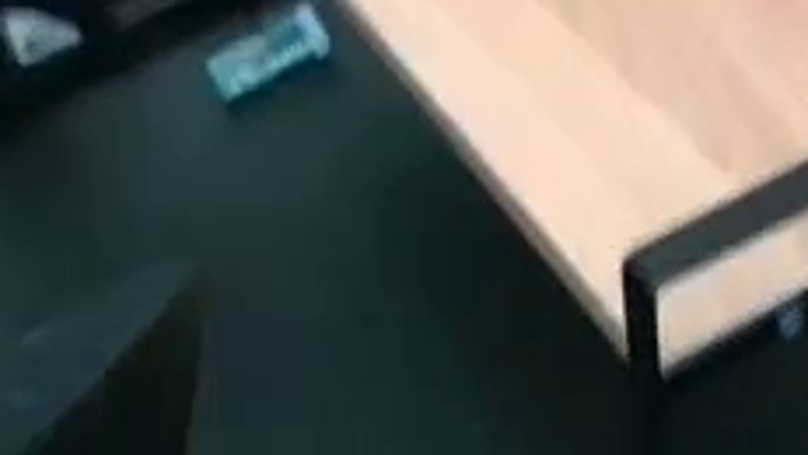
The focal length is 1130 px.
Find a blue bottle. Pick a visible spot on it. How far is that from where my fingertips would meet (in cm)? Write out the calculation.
Where the fingertips would meet: pixel (499, 303), depth ≈ 10.9 cm
Blue bottle: pixel (267, 57), depth ≈ 60.0 cm
Forward = object depth − fingertip depth = 60.0 − 10.9 = 49.1 cm
Right of the fingertips ≈ -7.5 cm
Down from the fingertips ≈ -4.6 cm
Straight-line distance = √(forward² + right² + down²) = √(49.1² + (-7.5)² + (-4.6)²) = 49.9 cm
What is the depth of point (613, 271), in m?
0.266
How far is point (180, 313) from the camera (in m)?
0.097
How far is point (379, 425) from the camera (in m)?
0.421
